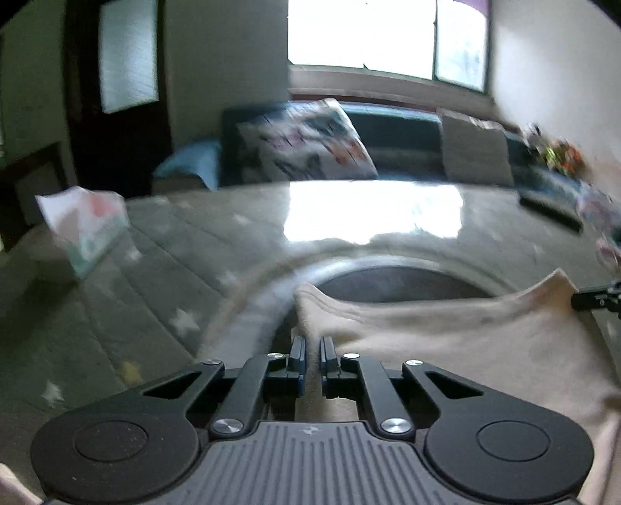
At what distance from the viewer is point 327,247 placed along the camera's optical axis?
30.3 centimetres

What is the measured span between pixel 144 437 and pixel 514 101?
3109 millimetres

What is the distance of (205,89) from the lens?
143.8 cm

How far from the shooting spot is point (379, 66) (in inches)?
81.14

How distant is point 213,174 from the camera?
3.954ft

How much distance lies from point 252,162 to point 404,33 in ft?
6.744

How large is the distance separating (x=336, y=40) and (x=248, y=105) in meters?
1.192

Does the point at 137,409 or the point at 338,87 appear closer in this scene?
the point at 137,409

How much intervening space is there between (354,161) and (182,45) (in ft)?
4.344

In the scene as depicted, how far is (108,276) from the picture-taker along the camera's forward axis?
9.94 inches

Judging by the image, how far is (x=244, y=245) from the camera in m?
0.302

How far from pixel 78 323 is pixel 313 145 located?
1340 millimetres

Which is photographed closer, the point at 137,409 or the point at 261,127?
the point at 137,409

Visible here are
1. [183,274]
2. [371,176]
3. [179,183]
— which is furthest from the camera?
[371,176]

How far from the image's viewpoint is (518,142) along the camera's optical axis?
1.655 m

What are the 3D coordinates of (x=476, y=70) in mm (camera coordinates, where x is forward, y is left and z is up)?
(2055, -1682, 2083)

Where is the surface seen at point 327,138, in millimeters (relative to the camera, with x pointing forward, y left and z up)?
(1370, -75, 697)

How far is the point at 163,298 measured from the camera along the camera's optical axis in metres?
0.232

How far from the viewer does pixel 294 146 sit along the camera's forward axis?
130.9 cm

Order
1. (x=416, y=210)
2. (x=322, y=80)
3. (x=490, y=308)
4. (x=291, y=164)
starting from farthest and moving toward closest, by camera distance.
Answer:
(x=322, y=80) → (x=291, y=164) → (x=416, y=210) → (x=490, y=308)

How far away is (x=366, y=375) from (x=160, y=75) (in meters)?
2.050

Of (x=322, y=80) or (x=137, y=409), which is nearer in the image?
(x=137, y=409)

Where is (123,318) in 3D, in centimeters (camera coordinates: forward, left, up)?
(20.8, 16.2, -3.8)
